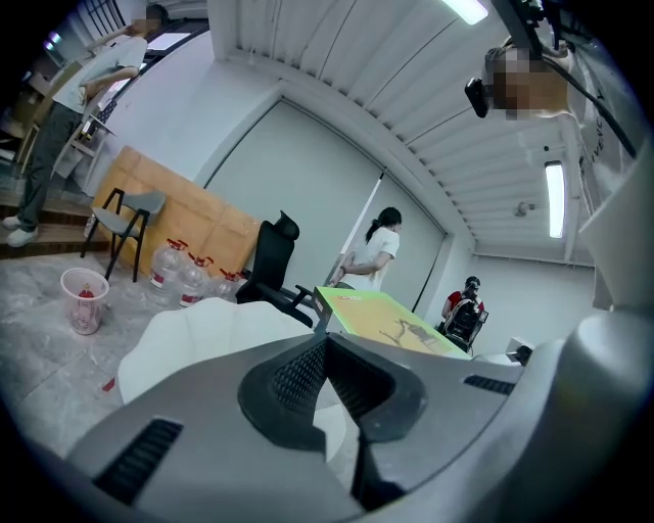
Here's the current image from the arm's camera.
Figure out whether pixel 323,267 or pixel 405,211 is nearer the camera. Reply in plain English. Answer: Pretty sure it's pixel 323,267.
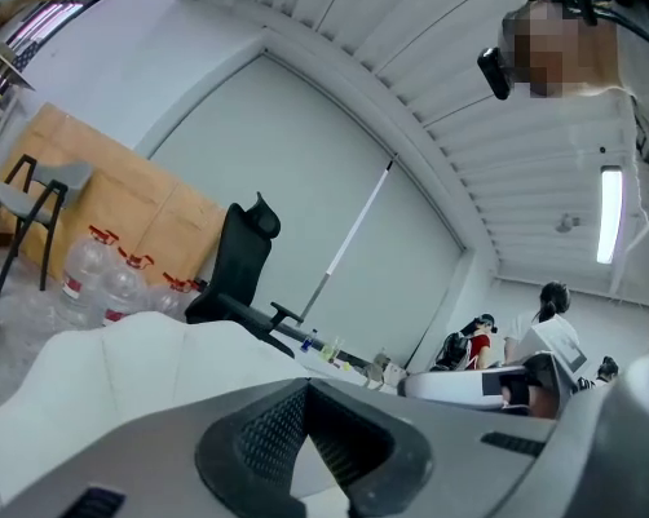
Figure out whether pixel 358,212 or pixel 219,390 is nearer the camera. Reply in plain English. Answer: Pretty sure it's pixel 219,390.
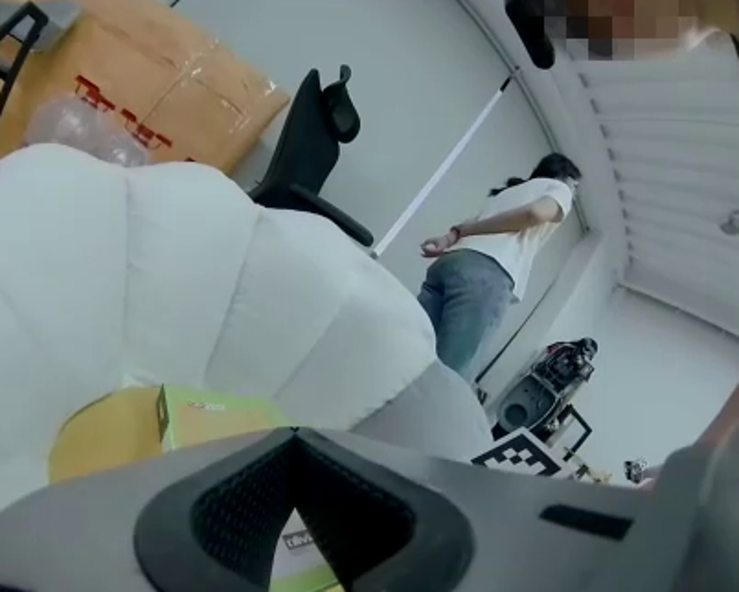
Figure out whether pixel 144,241 or pixel 261,127 is nearer the camera. Reply in plain English. Answer: Pretty sure it's pixel 144,241.
